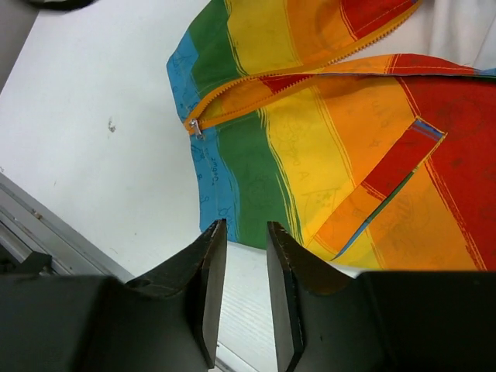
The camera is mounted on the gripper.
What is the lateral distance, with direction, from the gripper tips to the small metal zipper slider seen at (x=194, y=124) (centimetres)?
Left: 5.7 cm.
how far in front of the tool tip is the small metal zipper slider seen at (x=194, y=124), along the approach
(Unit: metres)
0.185 m.
